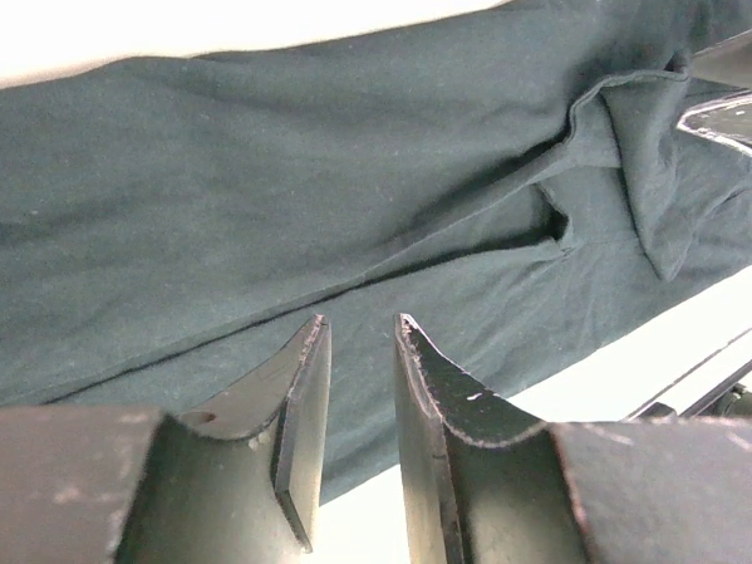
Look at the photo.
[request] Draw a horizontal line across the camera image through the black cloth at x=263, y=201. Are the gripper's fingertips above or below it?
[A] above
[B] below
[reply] [B]
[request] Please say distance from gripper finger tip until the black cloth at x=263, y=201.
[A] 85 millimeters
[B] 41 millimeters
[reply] [A]
